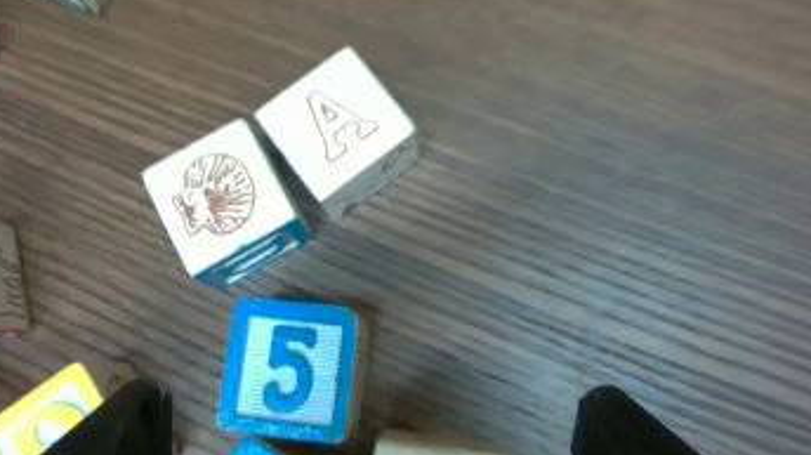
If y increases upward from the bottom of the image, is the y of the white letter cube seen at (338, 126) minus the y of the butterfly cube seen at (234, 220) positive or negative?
Positive.
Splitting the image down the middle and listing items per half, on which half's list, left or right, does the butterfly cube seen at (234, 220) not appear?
Right.
